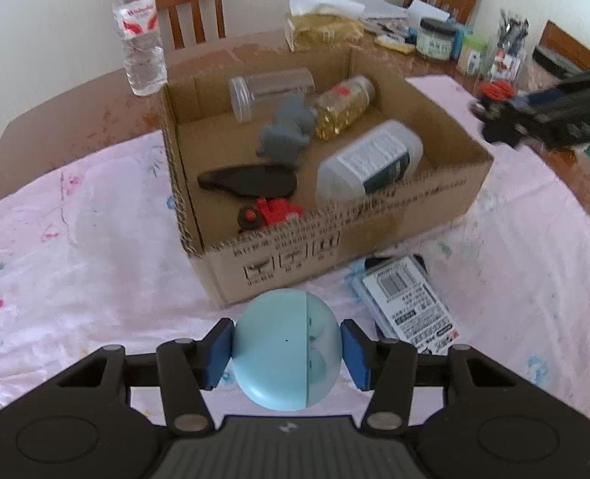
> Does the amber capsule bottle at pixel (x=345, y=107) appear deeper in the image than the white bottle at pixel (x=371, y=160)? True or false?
True
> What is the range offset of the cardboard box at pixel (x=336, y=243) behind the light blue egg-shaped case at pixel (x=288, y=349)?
About 9.5 cm
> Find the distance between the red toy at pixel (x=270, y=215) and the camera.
About 23.8 cm
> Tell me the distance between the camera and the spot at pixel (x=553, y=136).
About 12.1 cm
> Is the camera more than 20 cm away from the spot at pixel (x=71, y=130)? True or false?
True
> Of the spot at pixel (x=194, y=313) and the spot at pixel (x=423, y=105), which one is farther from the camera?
The spot at pixel (x=423, y=105)
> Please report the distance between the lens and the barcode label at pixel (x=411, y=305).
About 22.2 cm
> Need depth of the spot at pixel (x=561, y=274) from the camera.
About 25.6 cm
